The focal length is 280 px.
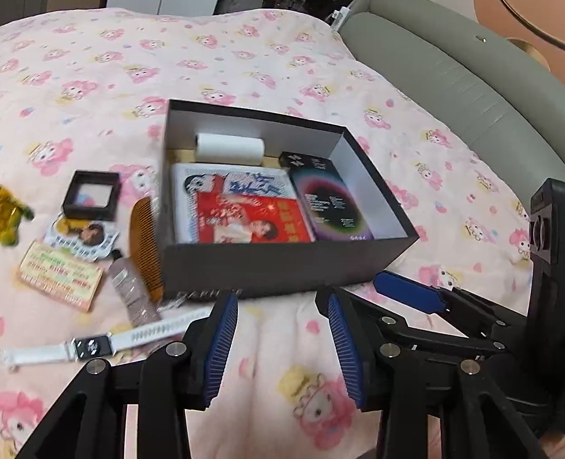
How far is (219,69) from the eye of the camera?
0.64m

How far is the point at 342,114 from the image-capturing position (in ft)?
2.13

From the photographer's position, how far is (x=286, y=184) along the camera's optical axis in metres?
0.40

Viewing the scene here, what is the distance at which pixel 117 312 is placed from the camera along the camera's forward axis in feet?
0.78

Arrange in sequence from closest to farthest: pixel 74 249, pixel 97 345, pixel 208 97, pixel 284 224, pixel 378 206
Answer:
pixel 97 345 < pixel 74 249 < pixel 284 224 < pixel 378 206 < pixel 208 97

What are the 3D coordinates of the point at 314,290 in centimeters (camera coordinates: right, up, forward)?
(4.1, -7.8, 34.6)

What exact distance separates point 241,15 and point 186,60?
48.6cm

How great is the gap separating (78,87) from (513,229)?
101.5 cm

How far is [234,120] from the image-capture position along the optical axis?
37.7 centimetres

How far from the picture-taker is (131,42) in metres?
0.59

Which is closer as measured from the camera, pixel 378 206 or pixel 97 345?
pixel 97 345

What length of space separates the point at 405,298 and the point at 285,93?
0.64 m

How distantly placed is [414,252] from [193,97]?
0.52 metres

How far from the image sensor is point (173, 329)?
0.763ft

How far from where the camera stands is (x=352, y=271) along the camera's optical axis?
33.7 centimetres

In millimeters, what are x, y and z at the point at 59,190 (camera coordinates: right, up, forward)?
(-296, 51, 276)

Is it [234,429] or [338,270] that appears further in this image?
[338,270]

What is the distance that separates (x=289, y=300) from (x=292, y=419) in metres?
0.14

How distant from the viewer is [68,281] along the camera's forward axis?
0.22 metres

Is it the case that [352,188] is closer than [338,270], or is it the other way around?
[338,270]

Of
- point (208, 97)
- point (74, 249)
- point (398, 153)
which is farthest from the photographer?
point (398, 153)

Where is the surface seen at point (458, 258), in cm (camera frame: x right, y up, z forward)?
(31.3, -5.2, 41.7)

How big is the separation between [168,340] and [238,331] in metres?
0.07
